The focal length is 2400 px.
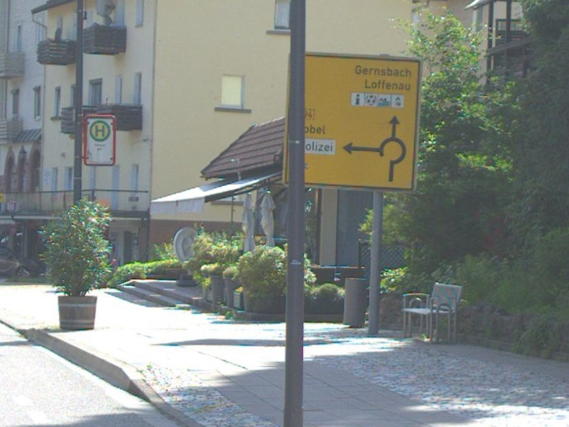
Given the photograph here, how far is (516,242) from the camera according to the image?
3759cm

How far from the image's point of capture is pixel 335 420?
20.3 metres

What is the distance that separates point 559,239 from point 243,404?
12.4 m

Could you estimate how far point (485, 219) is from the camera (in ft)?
130

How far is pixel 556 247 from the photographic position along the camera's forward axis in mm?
33787

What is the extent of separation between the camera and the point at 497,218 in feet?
129

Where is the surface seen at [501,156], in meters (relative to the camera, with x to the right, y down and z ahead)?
(3.38, -0.87, 37.63)

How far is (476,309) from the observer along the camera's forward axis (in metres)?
33.4

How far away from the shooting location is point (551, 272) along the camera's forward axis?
3351 centimetres

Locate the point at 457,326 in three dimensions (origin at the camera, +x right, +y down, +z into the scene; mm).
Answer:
(2396, 1544, 33324)

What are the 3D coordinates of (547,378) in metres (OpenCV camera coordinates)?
(2.74, 1.71, 25.11)

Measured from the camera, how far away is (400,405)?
2180cm

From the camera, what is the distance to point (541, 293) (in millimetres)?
32988
